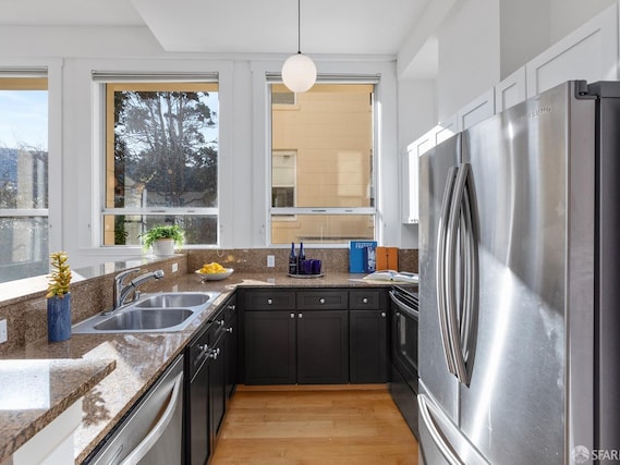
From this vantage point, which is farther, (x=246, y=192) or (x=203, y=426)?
(x=246, y=192)

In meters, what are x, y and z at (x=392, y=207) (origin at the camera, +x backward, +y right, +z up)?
(-3.53, 0.80, 0.25)

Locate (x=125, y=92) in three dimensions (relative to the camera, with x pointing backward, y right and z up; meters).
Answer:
(-3.49, -1.84, 1.40)

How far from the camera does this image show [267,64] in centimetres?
340

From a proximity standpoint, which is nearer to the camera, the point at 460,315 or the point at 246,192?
the point at 460,315

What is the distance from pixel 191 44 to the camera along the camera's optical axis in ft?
10.4

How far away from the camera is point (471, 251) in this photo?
1.15 meters

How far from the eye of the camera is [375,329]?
2839 millimetres

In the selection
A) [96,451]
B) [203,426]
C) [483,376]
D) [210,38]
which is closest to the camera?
[96,451]

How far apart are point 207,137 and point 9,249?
7.15 ft

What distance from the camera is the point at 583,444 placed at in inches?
33.3

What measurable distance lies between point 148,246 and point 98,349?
82.8 inches

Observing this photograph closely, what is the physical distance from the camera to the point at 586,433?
844 mm

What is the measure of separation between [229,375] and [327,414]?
0.74 metres

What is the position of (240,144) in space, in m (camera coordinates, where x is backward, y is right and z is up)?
(-3.42, -0.68, 0.85)

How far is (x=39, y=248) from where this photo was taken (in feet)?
11.0

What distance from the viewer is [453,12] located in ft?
7.95

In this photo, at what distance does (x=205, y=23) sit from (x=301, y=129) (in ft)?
4.08

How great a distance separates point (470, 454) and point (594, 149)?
0.97 meters

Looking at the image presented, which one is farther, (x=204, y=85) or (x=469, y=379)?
(x=204, y=85)

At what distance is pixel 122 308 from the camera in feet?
6.05

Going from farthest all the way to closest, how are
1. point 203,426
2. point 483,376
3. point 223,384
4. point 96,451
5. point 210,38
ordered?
point 210,38
point 223,384
point 203,426
point 483,376
point 96,451

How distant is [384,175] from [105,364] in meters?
3.23
